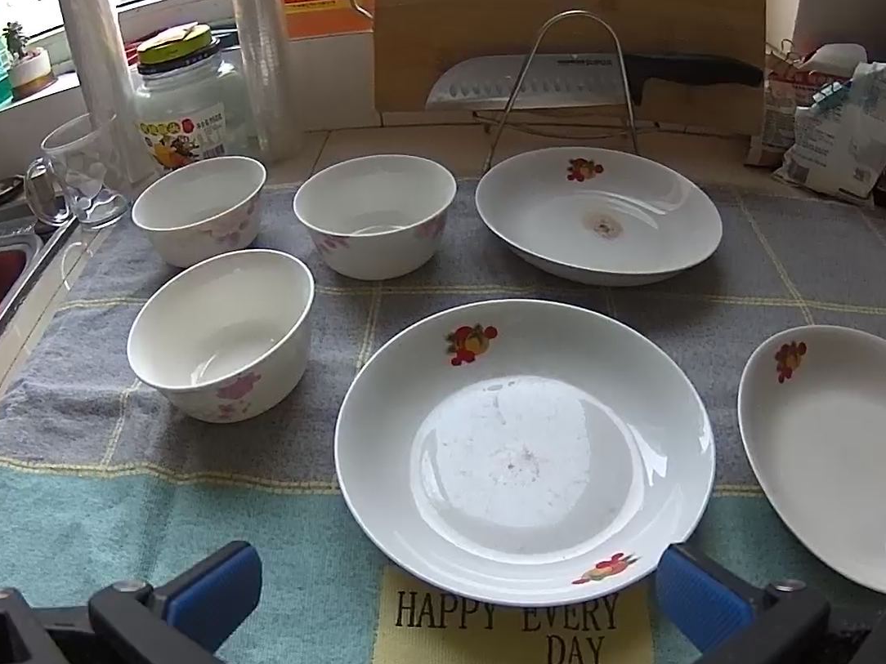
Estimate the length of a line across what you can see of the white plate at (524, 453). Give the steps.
True size: about 17.5 cm
Edges: (335, 452), (713, 452)
Size in pixels = 713 - 335 = 378 px
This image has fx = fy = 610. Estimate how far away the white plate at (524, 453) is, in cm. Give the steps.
Depth = focal length * true size / size in pixels = 610 * 17.5 / 378 = 28.2 cm
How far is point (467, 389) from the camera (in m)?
0.328
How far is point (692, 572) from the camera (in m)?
0.117
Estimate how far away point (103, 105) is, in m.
0.458
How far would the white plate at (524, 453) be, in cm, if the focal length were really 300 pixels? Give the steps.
Depth = focal length * true size / size in pixels = 300 * 17.5 / 378 = 13.9 cm
